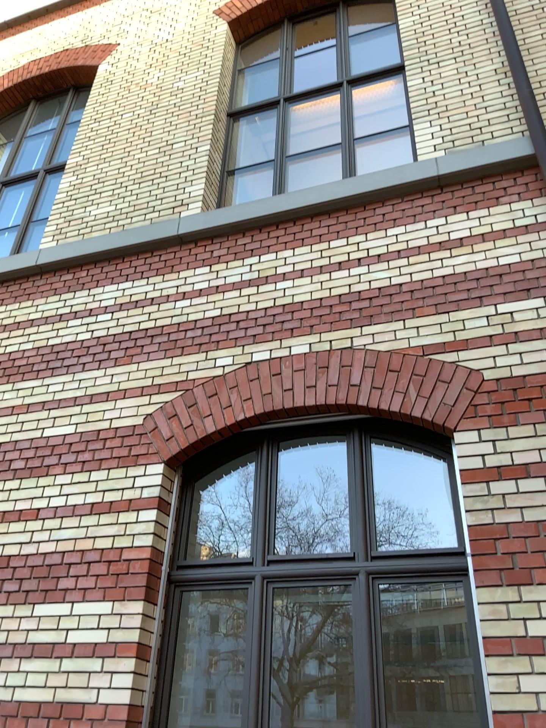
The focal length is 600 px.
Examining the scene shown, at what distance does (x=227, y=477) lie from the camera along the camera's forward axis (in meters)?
4.14

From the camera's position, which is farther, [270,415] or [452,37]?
[452,37]

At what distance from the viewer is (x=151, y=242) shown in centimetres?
475

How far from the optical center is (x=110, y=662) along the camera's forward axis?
3.11m

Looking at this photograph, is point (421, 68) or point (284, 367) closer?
point (284, 367)

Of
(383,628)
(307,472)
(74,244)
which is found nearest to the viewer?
(383,628)

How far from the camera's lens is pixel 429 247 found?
3875 millimetres

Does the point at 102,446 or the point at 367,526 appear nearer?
the point at 367,526

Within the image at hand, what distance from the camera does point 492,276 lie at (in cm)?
359

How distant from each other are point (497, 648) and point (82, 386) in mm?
2973

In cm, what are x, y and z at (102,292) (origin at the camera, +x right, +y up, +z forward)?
(-131, 49, 467)

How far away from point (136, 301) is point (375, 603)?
2.68 meters

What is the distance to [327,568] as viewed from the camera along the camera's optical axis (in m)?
3.24

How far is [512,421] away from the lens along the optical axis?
3090 mm

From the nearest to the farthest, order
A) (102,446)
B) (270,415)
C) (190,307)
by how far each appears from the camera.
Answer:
(270,415) → (102,446) → (190,307)

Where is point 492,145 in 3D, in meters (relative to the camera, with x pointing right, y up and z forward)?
(1.50, 1.44, 4.11)

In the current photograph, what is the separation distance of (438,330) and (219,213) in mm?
1993

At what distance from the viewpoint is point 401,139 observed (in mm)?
4594

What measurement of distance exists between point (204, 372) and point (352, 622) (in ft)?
5.67

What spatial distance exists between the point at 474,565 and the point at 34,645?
236cm

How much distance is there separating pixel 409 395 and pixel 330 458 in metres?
1.44

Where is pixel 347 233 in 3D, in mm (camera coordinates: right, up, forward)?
(517, 850, 4164)

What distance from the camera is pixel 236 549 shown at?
4117 mm
